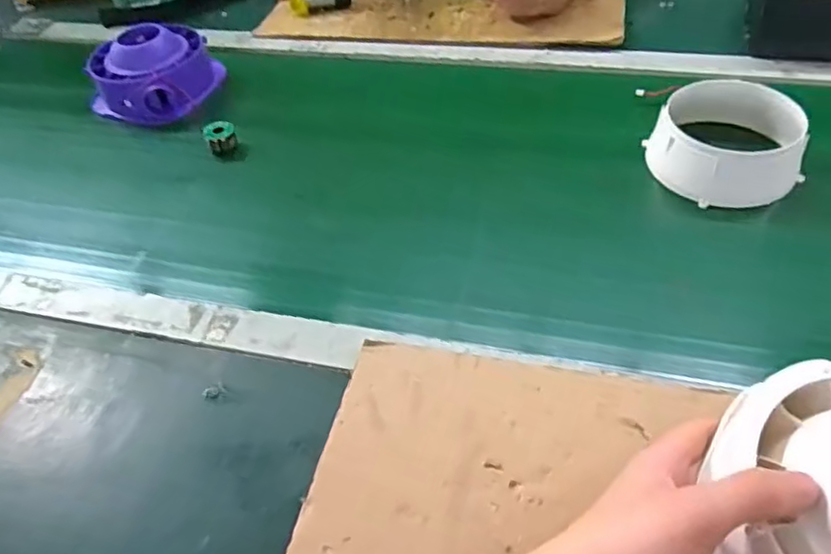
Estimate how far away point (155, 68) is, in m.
0.745
